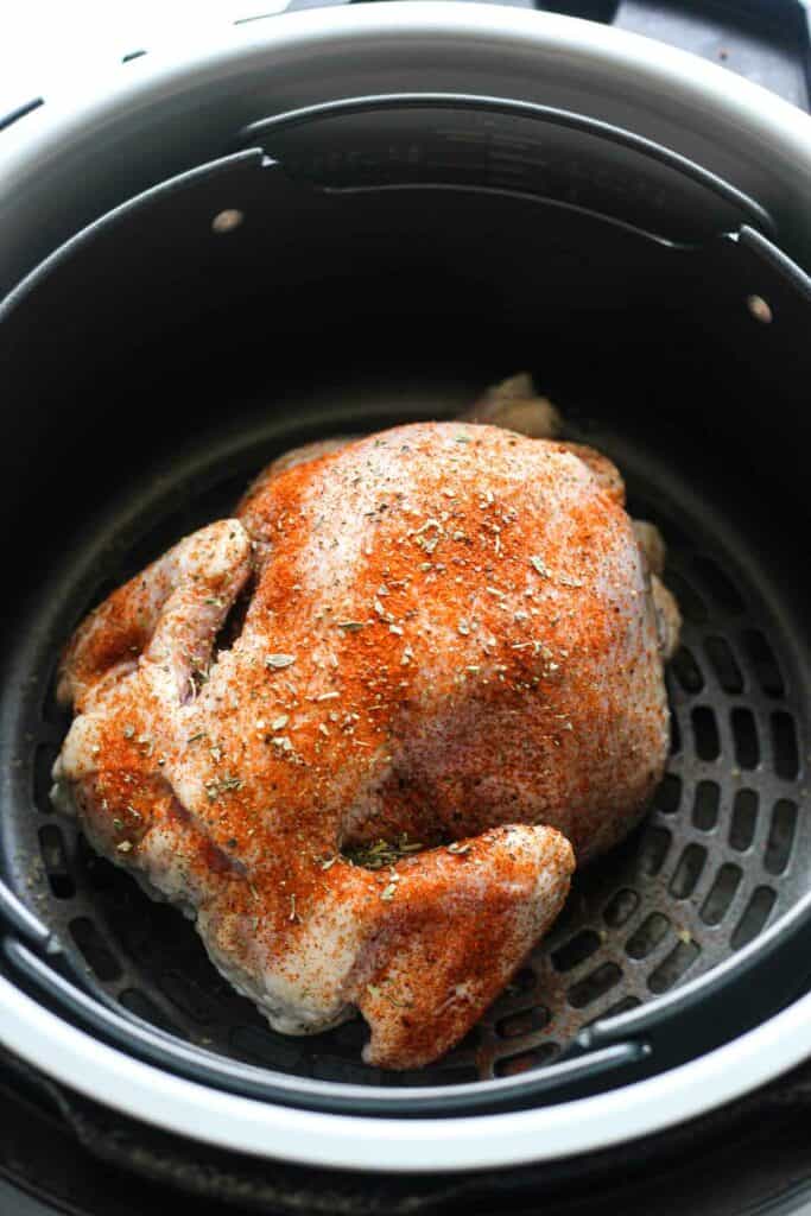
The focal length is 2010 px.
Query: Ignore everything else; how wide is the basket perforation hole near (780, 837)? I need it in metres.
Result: 0.008 m.
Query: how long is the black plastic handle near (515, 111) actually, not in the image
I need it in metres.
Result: 0.149 m.
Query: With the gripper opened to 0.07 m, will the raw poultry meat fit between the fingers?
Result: No.
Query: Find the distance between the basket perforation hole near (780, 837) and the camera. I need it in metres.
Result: 0.616 m.
